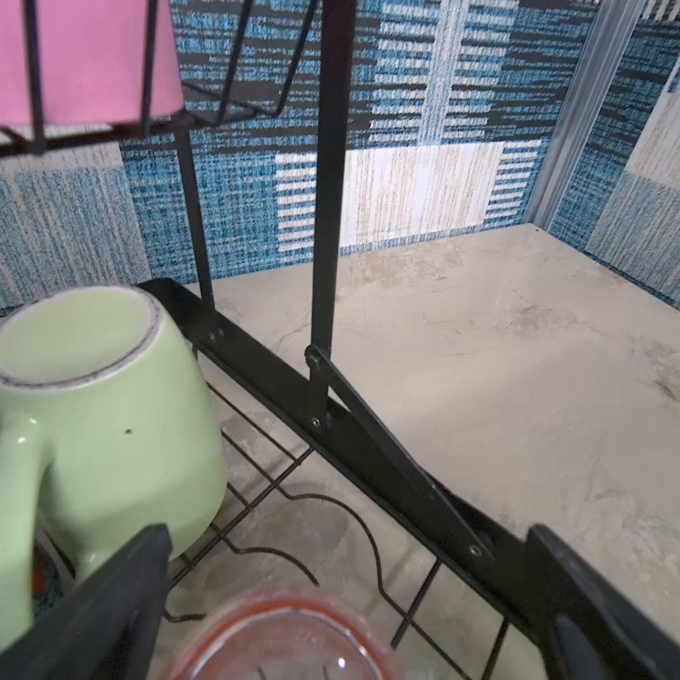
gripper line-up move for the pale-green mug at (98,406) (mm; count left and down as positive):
[79, -13]
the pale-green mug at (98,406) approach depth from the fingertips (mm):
36
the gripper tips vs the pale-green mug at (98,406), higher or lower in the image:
lower
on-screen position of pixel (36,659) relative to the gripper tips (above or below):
below
